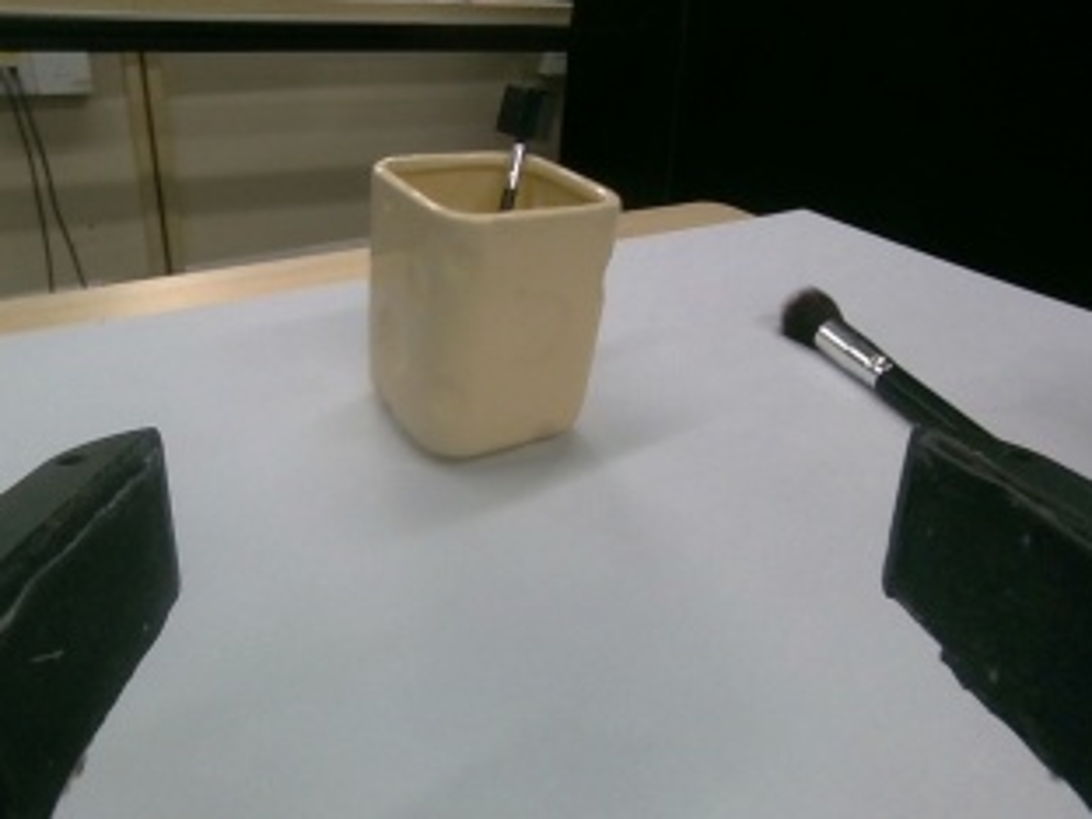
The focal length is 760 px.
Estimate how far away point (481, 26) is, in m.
1.214
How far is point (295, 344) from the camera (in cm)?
40.2
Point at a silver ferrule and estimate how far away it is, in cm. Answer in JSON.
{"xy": [845, 344], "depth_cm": 42.1}
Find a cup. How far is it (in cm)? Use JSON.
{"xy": [488, 274], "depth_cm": 27.2}
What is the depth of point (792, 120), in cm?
124.4
